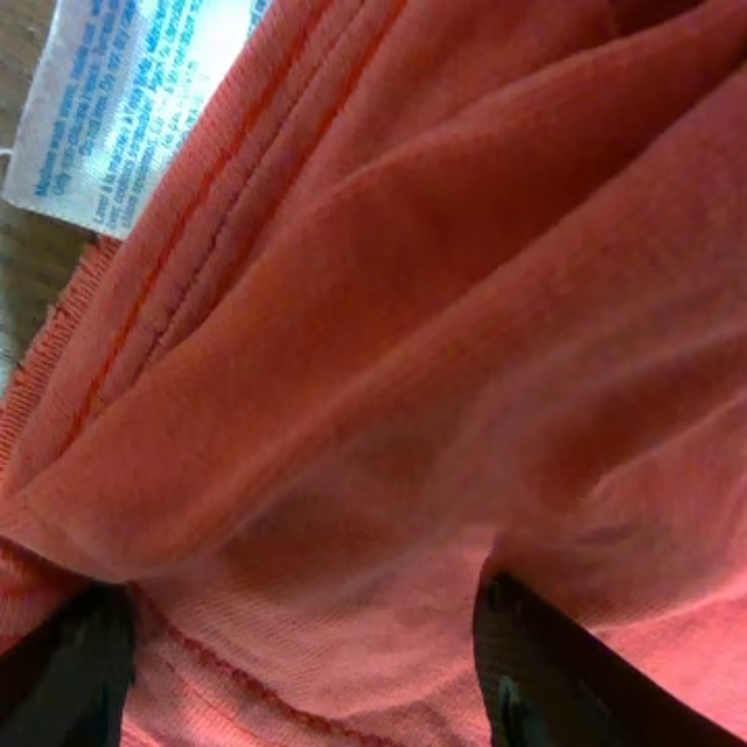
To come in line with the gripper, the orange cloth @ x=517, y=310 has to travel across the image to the left.
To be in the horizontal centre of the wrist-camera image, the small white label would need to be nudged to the right.
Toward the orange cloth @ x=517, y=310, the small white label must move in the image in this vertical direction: down.
